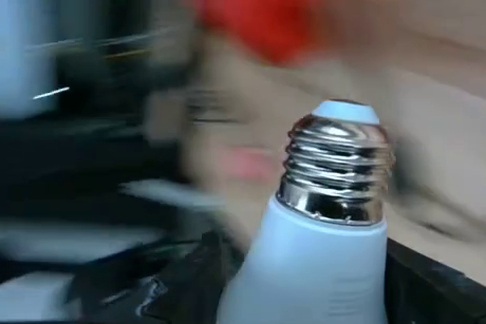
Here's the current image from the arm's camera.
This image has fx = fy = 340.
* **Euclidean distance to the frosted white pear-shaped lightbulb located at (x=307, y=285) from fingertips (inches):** 1
